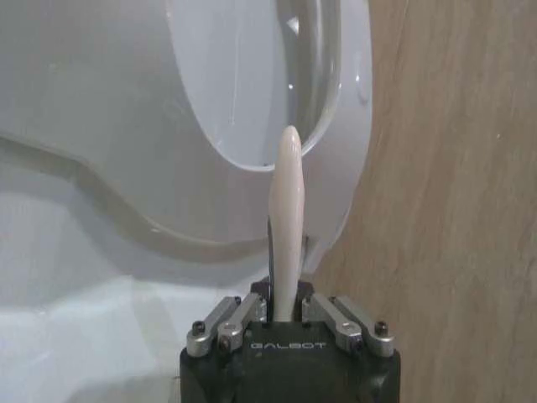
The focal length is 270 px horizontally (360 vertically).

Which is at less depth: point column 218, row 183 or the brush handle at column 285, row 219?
Closer: the brush handle at column 285, row 219
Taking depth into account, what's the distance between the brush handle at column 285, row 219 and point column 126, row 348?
Around 15.9 centimeters.
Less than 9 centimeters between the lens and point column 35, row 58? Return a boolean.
False
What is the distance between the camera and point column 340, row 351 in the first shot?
It's 12.2 centimeters away.
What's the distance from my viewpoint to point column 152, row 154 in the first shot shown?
21.3 centimeters.
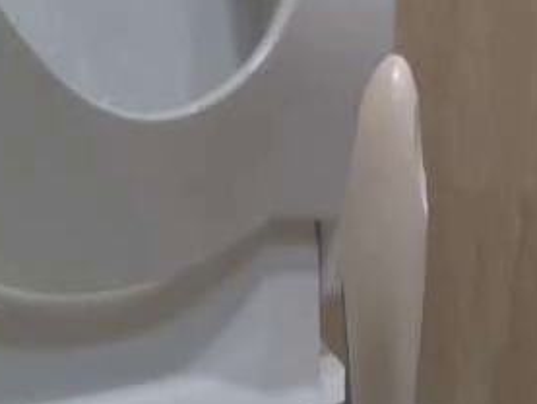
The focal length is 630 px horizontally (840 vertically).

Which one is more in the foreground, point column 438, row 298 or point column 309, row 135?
Point column 309, row 135, I think.
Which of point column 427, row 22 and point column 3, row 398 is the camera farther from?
Point column 427, row 22, I'd say.
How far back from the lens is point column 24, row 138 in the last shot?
That's 28.4 centimeters.
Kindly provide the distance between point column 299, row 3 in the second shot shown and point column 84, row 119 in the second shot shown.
13.3 centimeters or so.
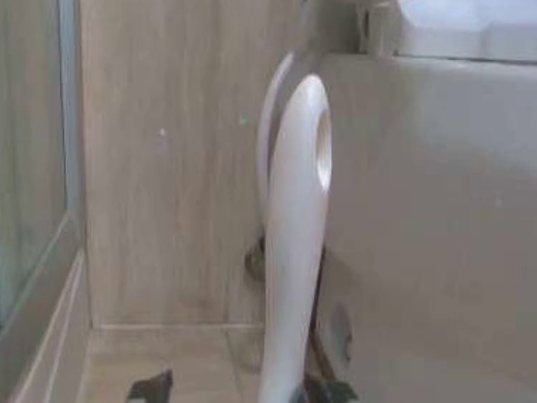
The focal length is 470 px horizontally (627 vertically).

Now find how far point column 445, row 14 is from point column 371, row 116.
They're about 10.3 centimeters apart.
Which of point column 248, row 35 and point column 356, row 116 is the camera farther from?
Point column 248, row 35, by depth.
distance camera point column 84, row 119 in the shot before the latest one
Estimated at 29.6 centimeters.
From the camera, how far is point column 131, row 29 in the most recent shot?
Somewhere near 76.0 centimeters.
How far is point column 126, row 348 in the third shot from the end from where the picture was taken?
The depth is 22.0 centimeters.
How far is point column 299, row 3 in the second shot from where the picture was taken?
Looks like 36.2 centimeters.
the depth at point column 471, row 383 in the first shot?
Approximately 47.2 centimeters.
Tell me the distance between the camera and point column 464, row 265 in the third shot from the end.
50.9 centimeters.
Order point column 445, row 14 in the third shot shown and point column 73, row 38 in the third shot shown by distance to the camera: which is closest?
That would be point column 445, row 14 in the third shot shown.
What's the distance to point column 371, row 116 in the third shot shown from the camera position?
52.8 centimeters or so.
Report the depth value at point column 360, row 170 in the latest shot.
Point column 360, row 170 in the latest shot sits about 55.2 centimeters away.
